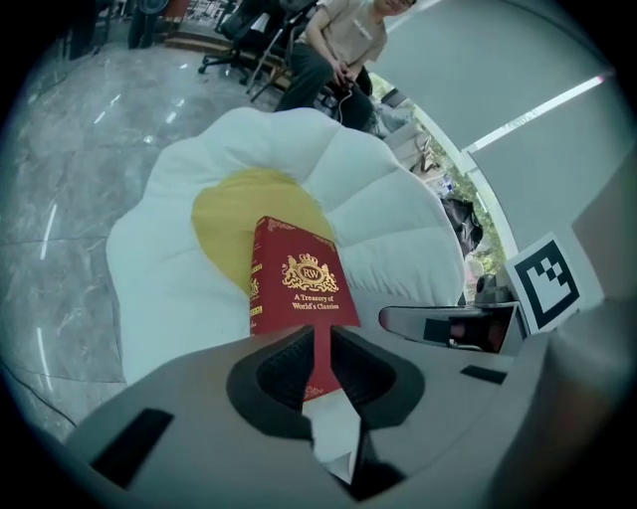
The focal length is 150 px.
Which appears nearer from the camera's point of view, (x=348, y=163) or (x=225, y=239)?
(x=225, y=239)

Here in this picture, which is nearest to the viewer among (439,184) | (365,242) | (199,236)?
(199,236)

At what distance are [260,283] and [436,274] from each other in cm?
37.4

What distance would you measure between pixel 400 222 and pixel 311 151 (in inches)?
13.03

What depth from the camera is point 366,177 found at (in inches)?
16.91

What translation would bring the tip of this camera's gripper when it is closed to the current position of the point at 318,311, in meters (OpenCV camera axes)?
(-0.012, 0.031, 0.092)

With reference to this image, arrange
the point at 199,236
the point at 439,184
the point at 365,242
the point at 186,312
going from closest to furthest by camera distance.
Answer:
the point at 186,312 → the point at 199,236 → the point at 365,242 → the point at 439,184

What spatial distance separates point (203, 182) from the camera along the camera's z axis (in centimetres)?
26.3

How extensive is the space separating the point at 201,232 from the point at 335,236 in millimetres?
335

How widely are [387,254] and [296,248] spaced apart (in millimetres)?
241

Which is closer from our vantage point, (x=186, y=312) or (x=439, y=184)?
(x=186, y=312)

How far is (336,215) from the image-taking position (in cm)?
45.1

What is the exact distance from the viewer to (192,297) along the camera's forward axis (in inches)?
7.18

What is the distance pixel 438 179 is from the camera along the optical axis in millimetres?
587

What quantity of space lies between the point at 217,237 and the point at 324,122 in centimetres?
45.6

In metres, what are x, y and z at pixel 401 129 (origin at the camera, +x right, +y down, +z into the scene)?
(0.406, -0.620, 0.578)

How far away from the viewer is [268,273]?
0.19 m

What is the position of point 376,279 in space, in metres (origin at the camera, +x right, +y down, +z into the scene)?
(0.136, 0.068, 0.352)

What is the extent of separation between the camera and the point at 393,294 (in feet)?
1.07

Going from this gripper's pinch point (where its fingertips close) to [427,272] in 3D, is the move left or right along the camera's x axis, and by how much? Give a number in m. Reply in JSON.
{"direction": "right", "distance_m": 0.243}

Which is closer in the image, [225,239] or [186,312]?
[186,312]

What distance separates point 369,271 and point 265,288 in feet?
0.89

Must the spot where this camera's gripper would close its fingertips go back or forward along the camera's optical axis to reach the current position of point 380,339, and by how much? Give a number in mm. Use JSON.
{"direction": "back", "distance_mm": 35}

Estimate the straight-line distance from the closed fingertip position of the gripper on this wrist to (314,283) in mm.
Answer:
119

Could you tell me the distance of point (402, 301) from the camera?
1.012ft

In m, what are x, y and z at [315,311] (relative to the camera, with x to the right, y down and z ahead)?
(-0.009, 0.083, 0.199)

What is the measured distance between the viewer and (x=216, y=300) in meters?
0.20
